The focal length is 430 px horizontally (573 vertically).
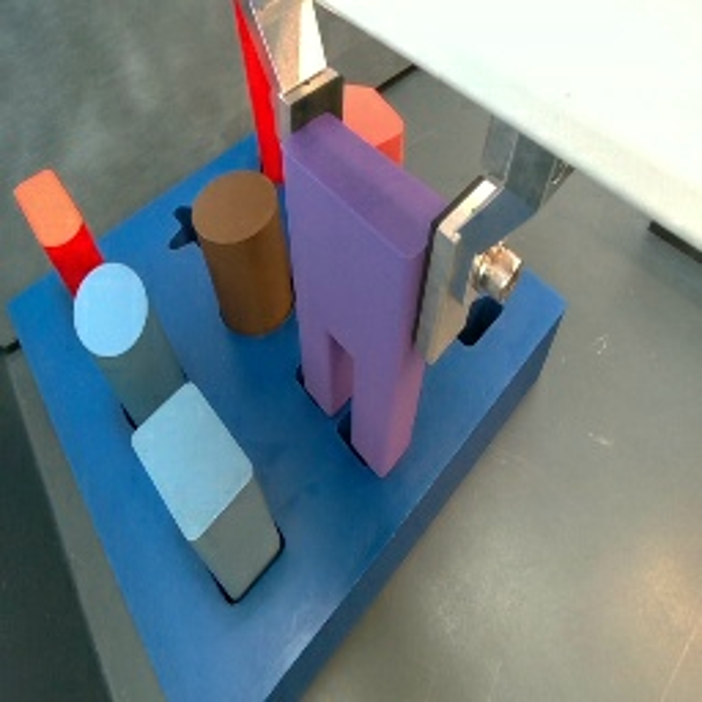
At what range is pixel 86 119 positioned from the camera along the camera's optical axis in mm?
314

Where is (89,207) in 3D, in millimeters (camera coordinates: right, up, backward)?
(-190, 83, -319)

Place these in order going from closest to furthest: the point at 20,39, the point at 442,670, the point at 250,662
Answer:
1. the point at 250,662
2. the point at 442,670
3. the point at 20,39

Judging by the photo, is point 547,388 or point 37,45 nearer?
point 547,388

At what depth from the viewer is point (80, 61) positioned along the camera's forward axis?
0.310 meters

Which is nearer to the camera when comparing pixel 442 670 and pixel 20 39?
pixel 442 670

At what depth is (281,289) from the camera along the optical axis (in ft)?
0.729

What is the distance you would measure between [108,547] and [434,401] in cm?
15.3

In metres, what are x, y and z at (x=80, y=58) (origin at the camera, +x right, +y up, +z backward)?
(-0.191, 0.161, -0.309)

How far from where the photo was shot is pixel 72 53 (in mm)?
307

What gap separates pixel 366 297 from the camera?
13.9 centimetres

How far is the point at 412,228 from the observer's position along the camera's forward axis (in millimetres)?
121

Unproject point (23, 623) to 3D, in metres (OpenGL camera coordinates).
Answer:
(-0.141, -0.090, -0.188)

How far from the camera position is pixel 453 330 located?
0.139 metres

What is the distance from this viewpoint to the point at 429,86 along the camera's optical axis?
0.431m

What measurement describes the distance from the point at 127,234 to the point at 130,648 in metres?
0.182

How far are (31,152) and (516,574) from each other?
371 millimetres

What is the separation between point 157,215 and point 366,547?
0.695ft

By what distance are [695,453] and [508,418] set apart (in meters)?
0.101

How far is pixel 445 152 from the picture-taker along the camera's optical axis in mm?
379

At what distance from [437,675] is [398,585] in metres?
0.035

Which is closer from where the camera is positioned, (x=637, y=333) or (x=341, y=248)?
(x=341, y=248)

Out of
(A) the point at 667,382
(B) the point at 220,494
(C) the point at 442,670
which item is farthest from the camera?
(A) the point at 667,382
